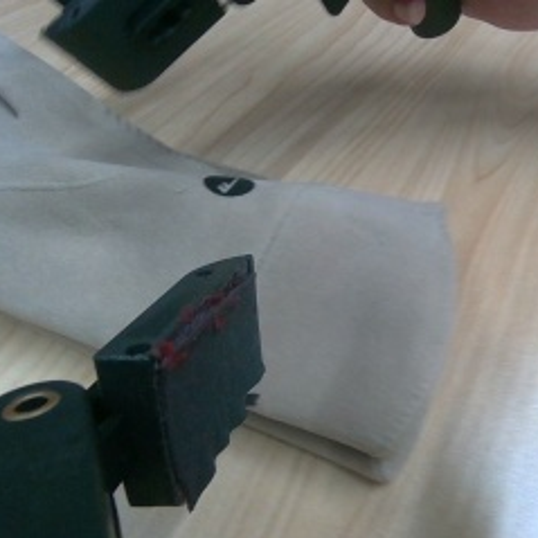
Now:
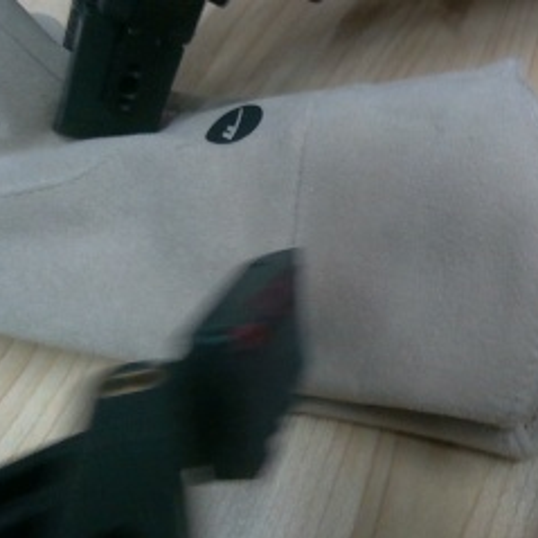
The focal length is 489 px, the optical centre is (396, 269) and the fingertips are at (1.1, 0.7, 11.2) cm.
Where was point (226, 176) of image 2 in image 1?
[213, 223]
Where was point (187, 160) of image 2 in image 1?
[183, 201]
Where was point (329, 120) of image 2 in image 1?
[306, 209]
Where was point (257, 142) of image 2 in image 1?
[246, 205]
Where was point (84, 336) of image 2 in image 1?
[58, 318]
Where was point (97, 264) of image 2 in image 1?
[83, 262]
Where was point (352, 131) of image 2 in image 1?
[320, 223]
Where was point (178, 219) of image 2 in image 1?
[166, 246]
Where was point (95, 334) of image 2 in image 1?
[69, 318]
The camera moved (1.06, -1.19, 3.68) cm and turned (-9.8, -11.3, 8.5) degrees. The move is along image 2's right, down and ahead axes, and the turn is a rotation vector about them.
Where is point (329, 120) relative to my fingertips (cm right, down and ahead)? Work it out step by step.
In image 1: (306, 209)
Lens distortion: small
Without the rotation = (306, 209) rotated by (9.8, 11.3, -8.5) degrees = (388, 131)
Disparity in x = 388 - 329 = 59 px
Pixels from centre = 388 - 396 = -8 px
Depth = (focal length * move right - pixels from centre * move ahead) / disparity = (489 * 1.06 - (-8) * 3.68) / 59 = (518.34 - (-29.44)) / 59 = 547.78 / 59 = 9.3 cm
Right of the camera = (x - centre x) * depth / focal length = (329 - 396) * 9.3 / 489 = -1.3 cm
Down from the camera = (y - centre y) * depth / focal length = (120 - 269) * 9.3 / 489 = -2.8 cm
Offset = (right, down, depth) - fingertips = (-1.3, -2.8, 9.3) - (1.1, 0.7, 11.2) = (-2.4, -3.5, -1.9) cm
Between the fingers? no
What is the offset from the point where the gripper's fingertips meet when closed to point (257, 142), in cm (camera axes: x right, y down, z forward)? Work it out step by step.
In image 1: (246, 205)
Lens distortion: small
Without the rotation = (246, 205) rotated by (9.8, 11.3, -8.5) degrees = (330, 138)
Disparity in x = 330 - 257 = 73 px
Pixels from centre = 330 - 396 = -66 px
Depth = (focal length * move right - pixels from centre * move ahead) / disparity = (489 * 1.06 - (-66) * 3.68) / 73 = (518.34 - (-242.88)) / 73 = 761.22 / 73 = 10.4 cm
Right of the camera = (x - centre x) * depth / focal length = (257 - 396) * 10.4 / 489 = -3.0 cm
Down from the camera = (y - centre y) * depth / focal length = (142 - 269) * 10.4 / 489 = -2.7 cm
Offset = (right, down, depth) - fingertips = (-3.0, -2.7, 10.4) - (1.1, 0.7, 11.2) = (-4.1, -3.4, -0.8) cm
Between the fingers? no
